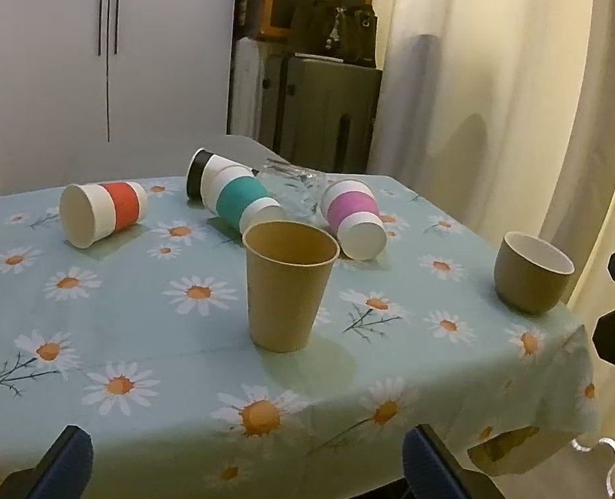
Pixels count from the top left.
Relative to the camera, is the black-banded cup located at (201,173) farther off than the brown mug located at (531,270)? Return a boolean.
true
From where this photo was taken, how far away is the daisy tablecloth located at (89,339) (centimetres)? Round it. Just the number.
29
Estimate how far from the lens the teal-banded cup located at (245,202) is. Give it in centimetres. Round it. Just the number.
46
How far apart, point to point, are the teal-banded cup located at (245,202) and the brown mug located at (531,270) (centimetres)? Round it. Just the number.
33
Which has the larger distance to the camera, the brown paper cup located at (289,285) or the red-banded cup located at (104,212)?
red-banded cup
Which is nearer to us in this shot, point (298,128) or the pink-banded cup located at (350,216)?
pink-banded cup located at (350,216)
